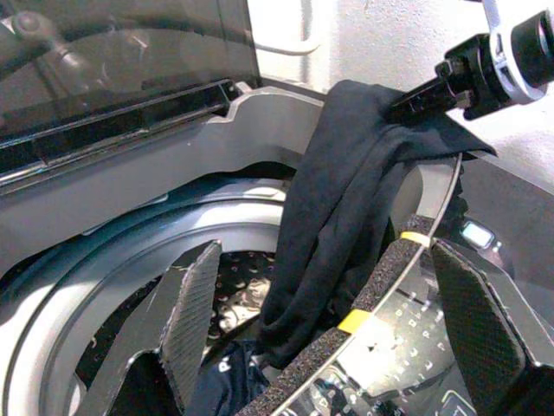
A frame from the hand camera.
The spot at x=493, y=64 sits 0.27 m from the camera.
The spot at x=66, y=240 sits 0.38 m from the camera.
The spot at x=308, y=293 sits 0.35 m from the camera.
